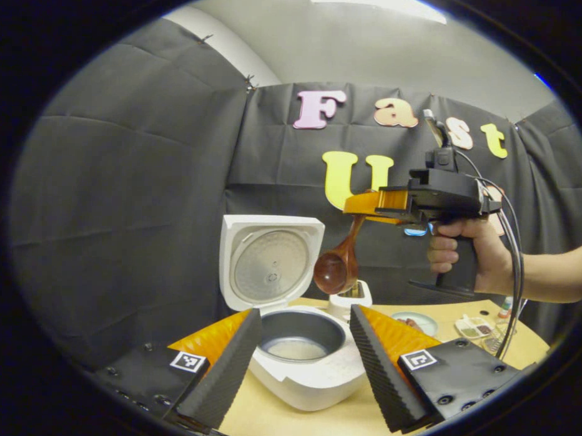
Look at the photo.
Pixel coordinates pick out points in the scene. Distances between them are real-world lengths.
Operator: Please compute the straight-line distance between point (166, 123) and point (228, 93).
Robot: About 52.1 cm
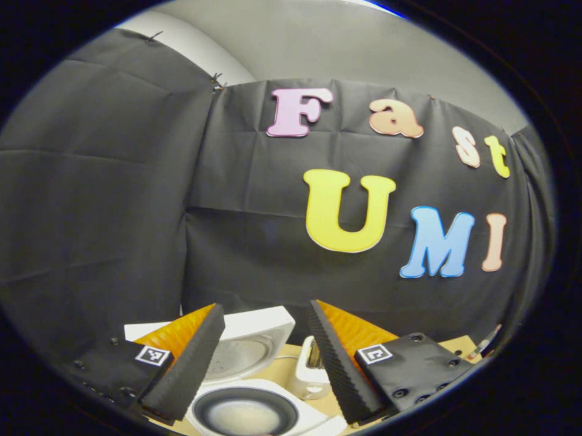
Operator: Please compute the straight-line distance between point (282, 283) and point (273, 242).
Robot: About 19.0 cm
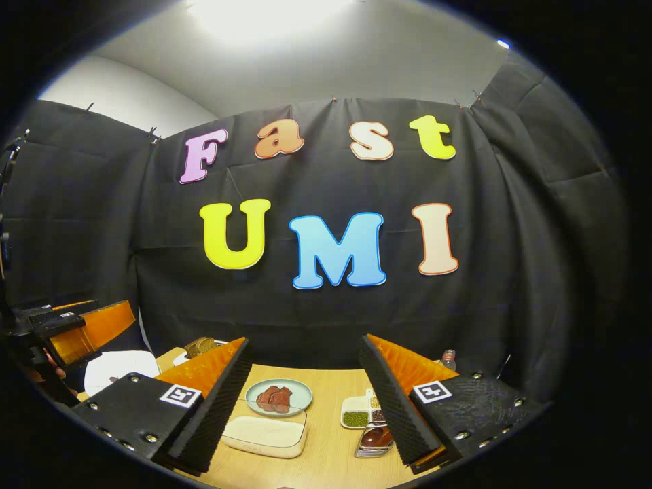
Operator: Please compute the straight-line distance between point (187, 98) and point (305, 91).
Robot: About 122.9 cm
